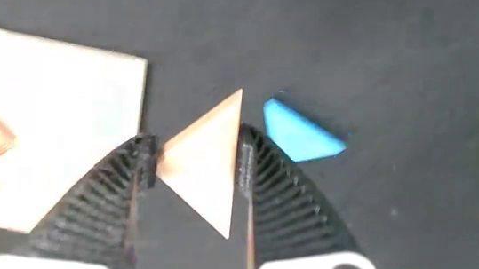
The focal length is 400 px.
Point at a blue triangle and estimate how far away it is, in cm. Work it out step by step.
Location: (301, 133)
Opposite edges: (263, 113), (327, 157)
Size in the image = √((327 - 263)² + (157 - 113)²) = 78 px
Real size ≈ 4.0 cm
Distance = focal length × real size / size in the image = 400 × 4.0 / 78 = 20.5 cm
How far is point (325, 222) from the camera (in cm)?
8.9
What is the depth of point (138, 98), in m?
0.21
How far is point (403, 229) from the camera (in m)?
0.24
